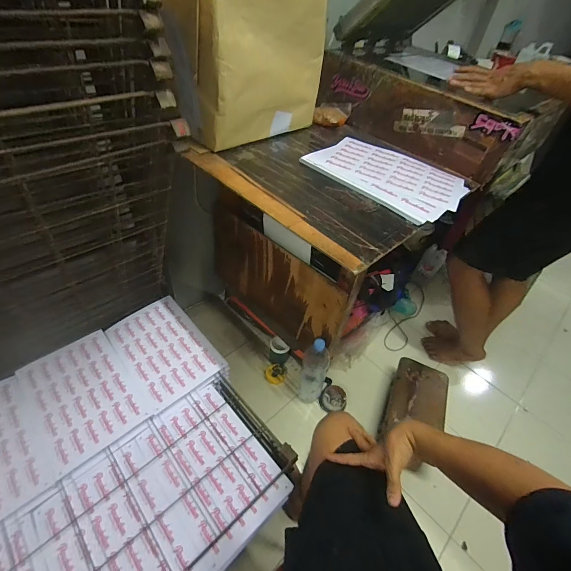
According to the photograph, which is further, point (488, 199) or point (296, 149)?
point (488, 199)

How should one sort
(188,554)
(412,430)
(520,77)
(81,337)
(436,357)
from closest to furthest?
(412,430)
(188,554)
(520,77)
(81,337)
(436,357)

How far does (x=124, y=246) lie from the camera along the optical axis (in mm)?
757

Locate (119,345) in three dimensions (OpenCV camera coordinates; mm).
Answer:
(-467, 169, 883)

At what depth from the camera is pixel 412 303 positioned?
1506 millimetres

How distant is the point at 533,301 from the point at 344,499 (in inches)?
63.87

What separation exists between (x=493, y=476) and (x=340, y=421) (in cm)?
27.7

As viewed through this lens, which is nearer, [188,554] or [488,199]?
[188,554]

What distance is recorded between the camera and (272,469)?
2.360ft

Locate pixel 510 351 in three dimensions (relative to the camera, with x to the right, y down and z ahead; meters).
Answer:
(1.067, 0.312, 1.492)

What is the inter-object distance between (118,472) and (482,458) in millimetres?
706

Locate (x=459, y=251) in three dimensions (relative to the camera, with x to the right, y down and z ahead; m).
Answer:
(0.846, -0.165, 1.527)

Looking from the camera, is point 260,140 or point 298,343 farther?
point 298,343

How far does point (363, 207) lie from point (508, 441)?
113.1 centimetres

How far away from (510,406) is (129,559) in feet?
4.346

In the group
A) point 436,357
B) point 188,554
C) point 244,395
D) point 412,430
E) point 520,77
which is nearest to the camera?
point 412,430

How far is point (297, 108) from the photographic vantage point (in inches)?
33.67

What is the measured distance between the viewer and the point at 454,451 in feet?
1.421

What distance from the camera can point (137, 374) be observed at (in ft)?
2.708

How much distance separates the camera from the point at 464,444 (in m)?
0.432

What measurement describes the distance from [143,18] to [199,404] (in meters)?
0.762

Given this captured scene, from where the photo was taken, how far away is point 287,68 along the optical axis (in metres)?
0.749

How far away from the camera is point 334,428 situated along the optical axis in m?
0.608
